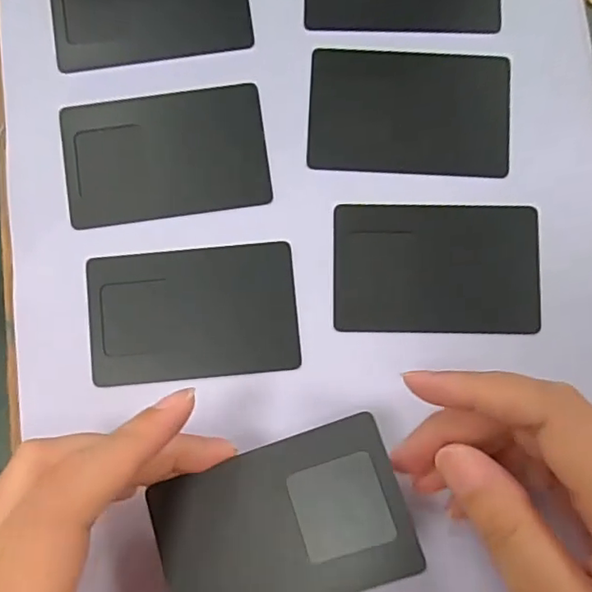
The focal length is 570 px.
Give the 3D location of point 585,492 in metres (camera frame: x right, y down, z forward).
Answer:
(0.082, 0.056, 0.158)

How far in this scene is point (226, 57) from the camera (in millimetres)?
258

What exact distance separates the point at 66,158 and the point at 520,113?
19.4 cm

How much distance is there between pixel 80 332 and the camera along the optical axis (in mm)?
230

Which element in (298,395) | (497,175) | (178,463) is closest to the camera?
(178,463)

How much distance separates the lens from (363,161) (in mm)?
250

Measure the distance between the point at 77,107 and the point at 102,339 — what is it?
0.332ft

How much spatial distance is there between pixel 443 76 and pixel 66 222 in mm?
173

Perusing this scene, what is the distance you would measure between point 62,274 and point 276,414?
0.10m

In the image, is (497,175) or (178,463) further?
(497,175)

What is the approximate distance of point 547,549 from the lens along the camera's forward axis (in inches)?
6.25

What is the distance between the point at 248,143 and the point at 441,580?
0.20m

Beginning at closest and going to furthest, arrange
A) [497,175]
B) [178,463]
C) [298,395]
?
[178,463] → [298,395] → [497,175]

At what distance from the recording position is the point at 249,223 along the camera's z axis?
244 mm

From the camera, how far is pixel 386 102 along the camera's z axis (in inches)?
10.06

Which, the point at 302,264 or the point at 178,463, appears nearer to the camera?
the point at 178,463

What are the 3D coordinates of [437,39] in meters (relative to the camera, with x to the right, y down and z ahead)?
(0.061, -0.110, 0.263)

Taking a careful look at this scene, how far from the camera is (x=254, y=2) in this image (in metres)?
0.26

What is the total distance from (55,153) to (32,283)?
0.06 meters

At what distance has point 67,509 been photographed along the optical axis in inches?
5.39

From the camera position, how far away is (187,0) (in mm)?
263

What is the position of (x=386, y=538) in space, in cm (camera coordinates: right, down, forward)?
(2.9, 7.7, 17.5)

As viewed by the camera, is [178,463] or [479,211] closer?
[178,463]
